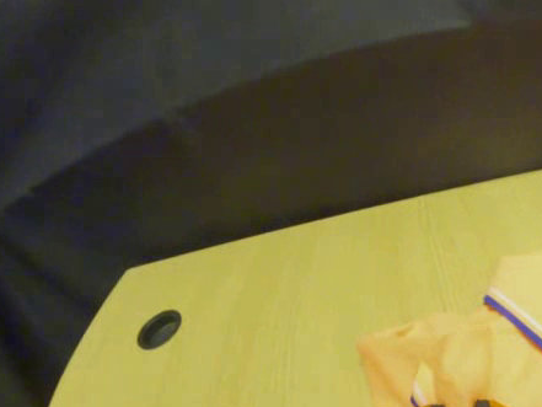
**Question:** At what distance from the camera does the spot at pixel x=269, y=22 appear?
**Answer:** 36.7 cm.

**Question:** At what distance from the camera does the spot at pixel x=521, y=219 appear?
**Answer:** 27.7 cm.

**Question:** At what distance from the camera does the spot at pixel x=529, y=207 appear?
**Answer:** 28.7 cm.

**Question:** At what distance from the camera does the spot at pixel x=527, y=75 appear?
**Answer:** 30.3 cm.

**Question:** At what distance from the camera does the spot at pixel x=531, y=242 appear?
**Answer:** 24.7 cm.

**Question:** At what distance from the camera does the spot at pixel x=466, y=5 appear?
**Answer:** 29.5 cm.

